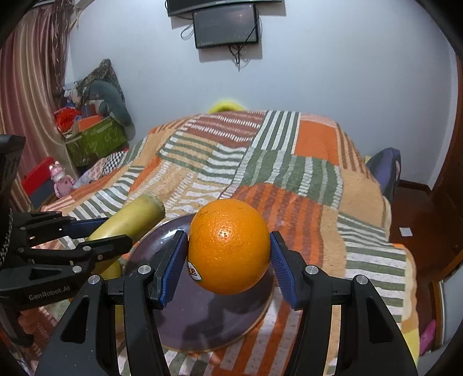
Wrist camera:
grip width for the orange	50 mm
closest to lens, the purple plate or the orange	The orange
